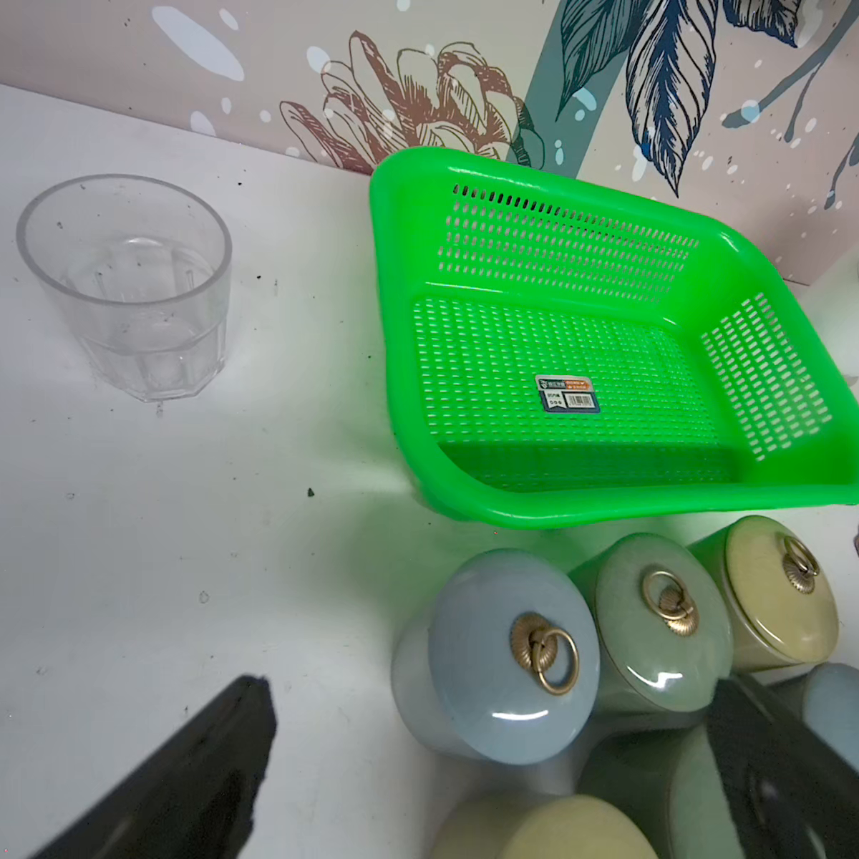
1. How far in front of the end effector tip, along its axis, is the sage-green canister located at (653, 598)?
10.7 cm
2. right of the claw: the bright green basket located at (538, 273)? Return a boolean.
true
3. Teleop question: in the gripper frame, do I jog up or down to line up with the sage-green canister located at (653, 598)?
down
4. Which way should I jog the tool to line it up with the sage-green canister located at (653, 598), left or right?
right
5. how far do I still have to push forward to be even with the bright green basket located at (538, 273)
36.3 cm
